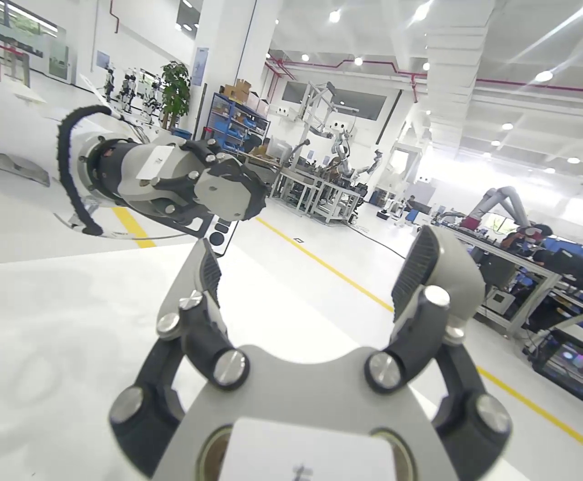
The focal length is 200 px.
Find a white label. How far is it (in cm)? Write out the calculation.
Position in the image: (264, 450)
Edges: (227, 449), (391, 449)
Size in pixels = 391 − 227 = 164 px
Physical size ≈ 3.4 cm
Distance = focal length × physical size / size in pixels = 200 × 3.4 / 164 = 4.1 cm
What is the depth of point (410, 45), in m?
4.151
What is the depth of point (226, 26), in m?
4.070
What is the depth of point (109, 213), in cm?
166.6
